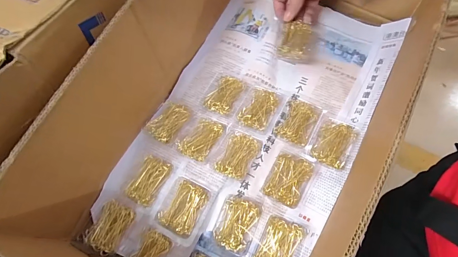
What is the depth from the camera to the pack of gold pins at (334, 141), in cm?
42.6
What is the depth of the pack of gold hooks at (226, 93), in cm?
46.8
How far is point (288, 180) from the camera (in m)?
0.40
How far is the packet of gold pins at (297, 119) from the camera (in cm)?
44.6
